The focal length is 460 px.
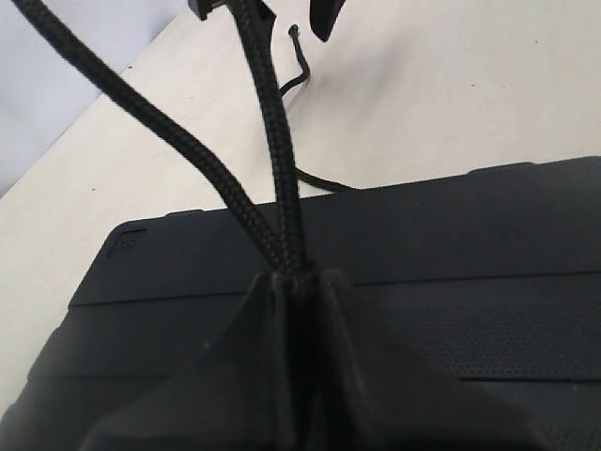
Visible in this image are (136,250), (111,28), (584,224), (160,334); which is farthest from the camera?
(111,28)

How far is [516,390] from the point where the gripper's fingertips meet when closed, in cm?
6.5

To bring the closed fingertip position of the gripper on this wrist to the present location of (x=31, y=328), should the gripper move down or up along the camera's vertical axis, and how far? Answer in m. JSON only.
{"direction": "down", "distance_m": 0.053}

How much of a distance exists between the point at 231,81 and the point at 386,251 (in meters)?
0.36

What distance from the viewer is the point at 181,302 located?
0.20 meters

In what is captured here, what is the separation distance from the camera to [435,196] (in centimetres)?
19.7

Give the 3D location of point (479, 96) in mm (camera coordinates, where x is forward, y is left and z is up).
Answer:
(338, -131, 79)

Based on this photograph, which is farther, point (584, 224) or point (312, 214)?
point (312, 214)

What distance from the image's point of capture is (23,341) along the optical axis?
1.022 ft

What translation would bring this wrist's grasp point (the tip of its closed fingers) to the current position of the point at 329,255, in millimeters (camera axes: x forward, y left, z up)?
(74, -11, 11)

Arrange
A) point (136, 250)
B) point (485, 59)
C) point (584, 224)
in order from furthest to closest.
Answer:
point (485, 59)
point (136, 250)
point (584, 224)

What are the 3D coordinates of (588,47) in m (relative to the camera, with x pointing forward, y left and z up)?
(0.336, -0.208, 0.113)

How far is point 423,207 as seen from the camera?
7.66 inches

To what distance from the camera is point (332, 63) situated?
0.45 meters

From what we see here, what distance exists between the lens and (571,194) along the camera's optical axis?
0.567 feet

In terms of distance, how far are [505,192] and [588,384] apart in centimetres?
7.9

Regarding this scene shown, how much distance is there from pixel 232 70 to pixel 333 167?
0.24 m

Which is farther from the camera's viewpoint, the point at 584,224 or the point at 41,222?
the point at 41,222

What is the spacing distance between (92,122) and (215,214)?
36.9 centimetres

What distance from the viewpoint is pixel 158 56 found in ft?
2.05

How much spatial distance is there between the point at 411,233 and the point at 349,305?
97 mm

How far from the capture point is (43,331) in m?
0.31

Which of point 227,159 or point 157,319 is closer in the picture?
point 157,319

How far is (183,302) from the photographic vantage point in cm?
20.3

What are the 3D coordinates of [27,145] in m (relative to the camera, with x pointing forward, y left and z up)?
(0.500, 0.290, 0.064)

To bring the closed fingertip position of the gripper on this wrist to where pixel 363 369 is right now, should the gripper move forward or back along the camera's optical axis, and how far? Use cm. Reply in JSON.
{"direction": "back", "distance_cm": 4.9}

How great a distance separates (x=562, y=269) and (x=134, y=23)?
647 mm
